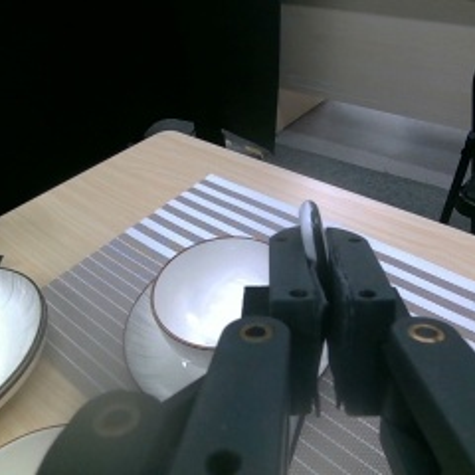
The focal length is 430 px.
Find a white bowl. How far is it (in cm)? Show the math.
Pixel: (204, 276)
Edges: (167, 333), (245, 238)
Size in pixels = √((245 - 167)² + (333 - 238)²) = 123 px
Physical size ≈ 10.2 cm
Distance = focal length · physical size / size in pixels = 430 · 10.2 / 123 = 35.7 cm
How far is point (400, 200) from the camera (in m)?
1.61
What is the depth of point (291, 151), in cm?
193.7
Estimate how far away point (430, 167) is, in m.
1.76
